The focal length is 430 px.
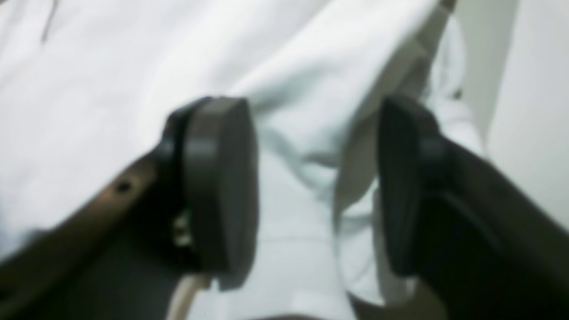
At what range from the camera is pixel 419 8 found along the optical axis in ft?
0.345

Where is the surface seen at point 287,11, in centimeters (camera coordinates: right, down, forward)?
(0.1, -4.0, 11.4)

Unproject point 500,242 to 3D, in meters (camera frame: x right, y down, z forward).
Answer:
(0.034, 0.013, 0.064)

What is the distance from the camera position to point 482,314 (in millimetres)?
71

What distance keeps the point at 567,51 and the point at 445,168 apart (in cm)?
7.4

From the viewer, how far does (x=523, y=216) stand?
0.220ft

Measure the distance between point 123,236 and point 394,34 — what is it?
78 mm

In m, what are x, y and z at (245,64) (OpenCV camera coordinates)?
(-0.010, -0.026, 0.116)

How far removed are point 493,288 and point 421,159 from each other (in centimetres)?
2.6

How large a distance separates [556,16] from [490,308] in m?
0.100

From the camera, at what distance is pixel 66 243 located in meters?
0.067

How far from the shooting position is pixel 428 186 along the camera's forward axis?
8.1 centimetres

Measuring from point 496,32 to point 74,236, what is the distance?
132 mm

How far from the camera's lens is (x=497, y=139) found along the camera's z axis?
5.09 inches

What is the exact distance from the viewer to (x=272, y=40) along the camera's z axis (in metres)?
0.115

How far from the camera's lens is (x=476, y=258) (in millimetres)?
71

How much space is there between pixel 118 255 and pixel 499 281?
0.061 m

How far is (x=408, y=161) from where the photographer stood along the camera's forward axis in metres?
0.087
